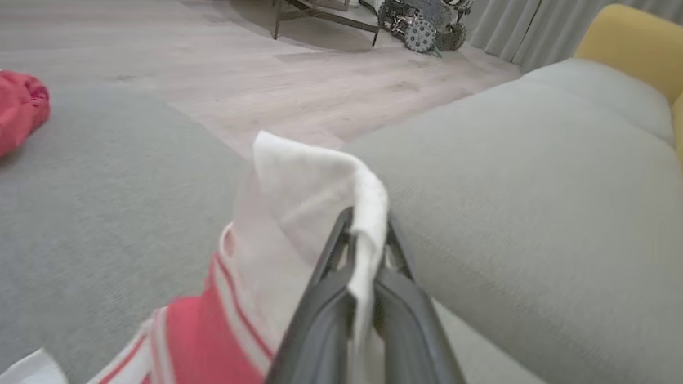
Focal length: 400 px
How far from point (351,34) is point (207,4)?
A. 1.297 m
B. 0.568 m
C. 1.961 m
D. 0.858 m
D
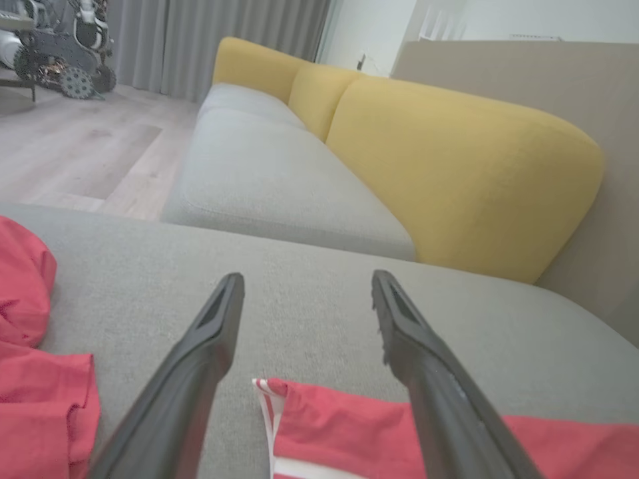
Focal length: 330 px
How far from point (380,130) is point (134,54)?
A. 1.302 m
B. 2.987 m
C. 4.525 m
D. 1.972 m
B
